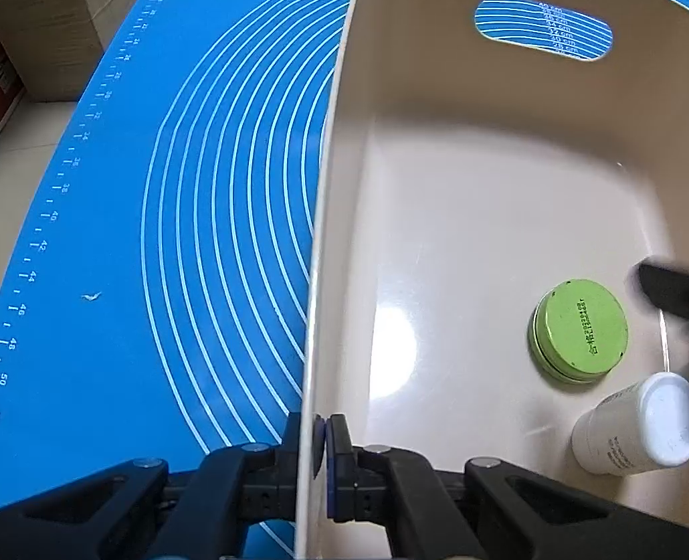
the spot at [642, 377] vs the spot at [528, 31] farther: spot at [528, 31]
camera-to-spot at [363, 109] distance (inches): 9.6
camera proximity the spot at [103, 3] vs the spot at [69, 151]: spot at [69, 151]
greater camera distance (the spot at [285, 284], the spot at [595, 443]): spot at [285, 284]
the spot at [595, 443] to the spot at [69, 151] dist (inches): 13.2
